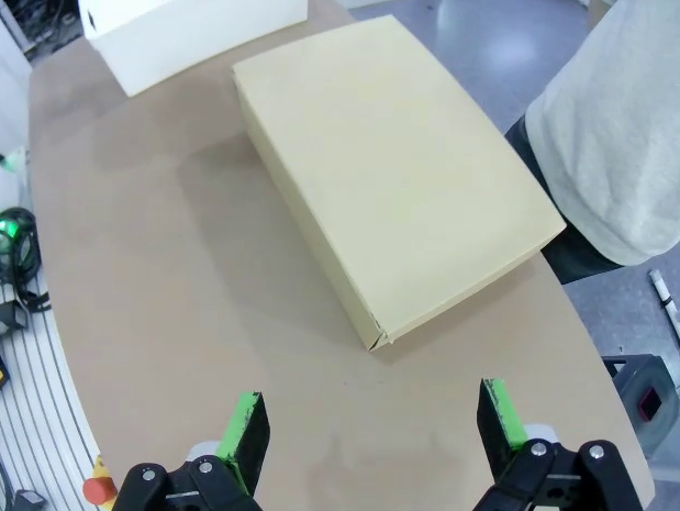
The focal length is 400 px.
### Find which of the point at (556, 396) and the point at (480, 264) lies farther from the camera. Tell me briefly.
That would be the point at (556, 396).

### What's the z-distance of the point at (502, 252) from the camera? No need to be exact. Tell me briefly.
That's 336 millimetres.

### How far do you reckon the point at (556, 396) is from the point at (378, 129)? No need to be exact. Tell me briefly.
My estimate is 367 millimetres.

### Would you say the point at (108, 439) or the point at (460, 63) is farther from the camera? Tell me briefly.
The point at (460, 63), by depth.

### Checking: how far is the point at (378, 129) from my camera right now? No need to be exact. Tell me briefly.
It's about 378 millimetres away.

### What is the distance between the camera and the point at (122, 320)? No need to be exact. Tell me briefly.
About 429 millimetres.

